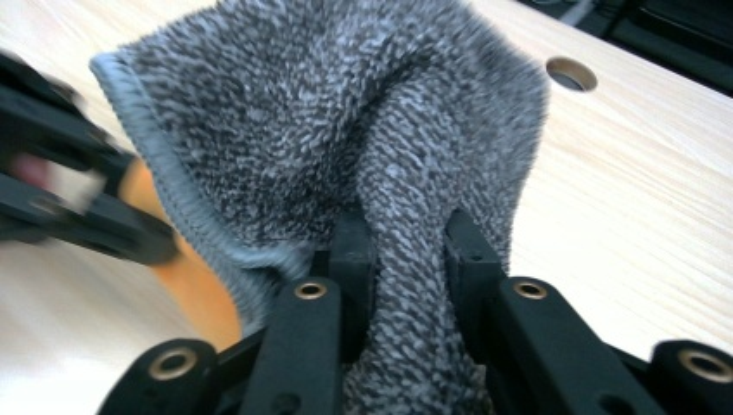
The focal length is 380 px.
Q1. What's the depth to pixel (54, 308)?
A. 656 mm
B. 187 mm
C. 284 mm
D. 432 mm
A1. B

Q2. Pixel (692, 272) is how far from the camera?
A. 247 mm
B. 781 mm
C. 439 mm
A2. A

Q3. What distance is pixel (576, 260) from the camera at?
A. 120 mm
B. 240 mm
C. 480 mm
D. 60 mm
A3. B

